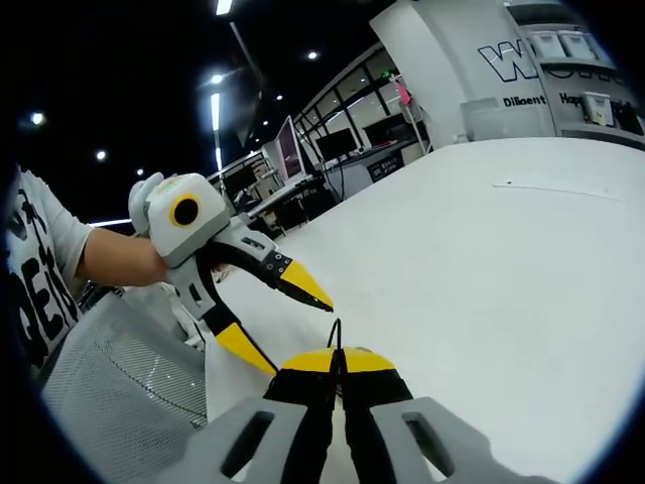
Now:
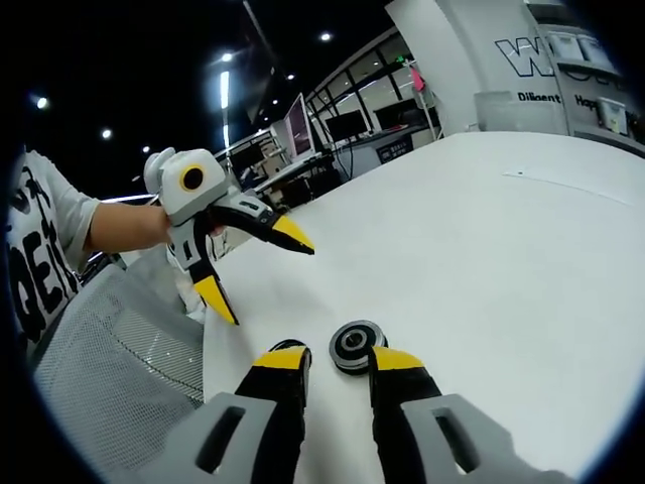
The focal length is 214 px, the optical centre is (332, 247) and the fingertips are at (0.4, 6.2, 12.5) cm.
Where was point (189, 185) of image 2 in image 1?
[182, 219]
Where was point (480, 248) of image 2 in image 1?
[470, 264]
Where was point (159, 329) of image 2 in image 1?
[160, 354]
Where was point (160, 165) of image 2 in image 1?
[146, 196]
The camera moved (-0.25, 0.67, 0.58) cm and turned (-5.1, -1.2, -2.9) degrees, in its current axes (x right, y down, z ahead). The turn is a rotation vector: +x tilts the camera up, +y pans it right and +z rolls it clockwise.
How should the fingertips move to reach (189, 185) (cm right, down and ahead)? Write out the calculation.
In image 1: (182, 219)
Lens distortion: too large to triangulate
Depth by eye ≈ 17.4 cm
Right of the camera ≈ -14.3 cm
Down from the camera ≈ -6.3 cm
Offset = (right, down, depth) − fingertips = (-14.3, -6.3, 17.4) − (0.4, 6.2, 12.5) = (-14.7, -12.5, 4.9) cm
Between the fingers? no
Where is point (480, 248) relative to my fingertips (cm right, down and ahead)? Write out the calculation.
In image 1: (470, 264)
Lens distortion: too large to triangulate
Depth by eye ≈ 18.7 cm
Right of the camera ≈ 15.6 cm
Down from the camera ≈ 0.1 cm
Offset = (right, down, depth) − fingertips = (15.6, 0.1, 18.7) − (0.4, 6.2, 12.5) = (15.2, -6.1, 6.2) cm
Between the fingers? no
